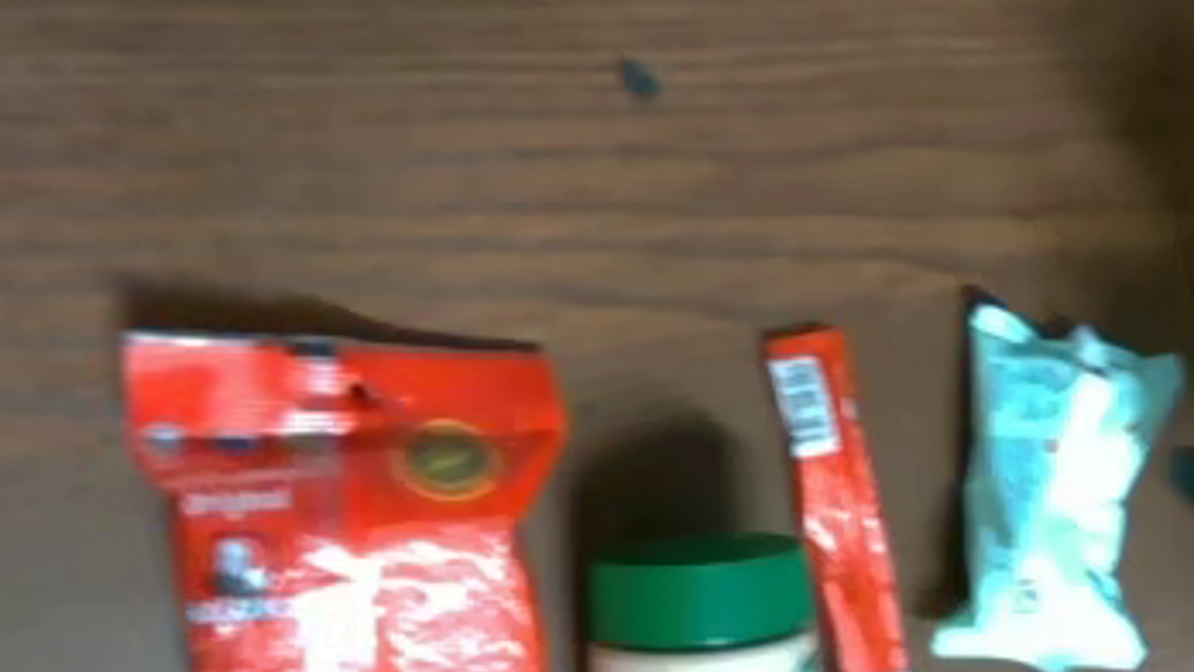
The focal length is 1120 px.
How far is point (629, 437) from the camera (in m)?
0.358
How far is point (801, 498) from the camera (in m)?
0.381
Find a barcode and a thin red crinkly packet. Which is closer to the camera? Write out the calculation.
Barcode: at (797, 382), depth ≈ 37.6 cm
Thin red crinkly packet: at (348, 457), depth ≈ 29.6 cm
Comparison: 29.6 < 37.6
Closer to the camera: thin red crinkly packet
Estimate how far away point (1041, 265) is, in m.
0.425
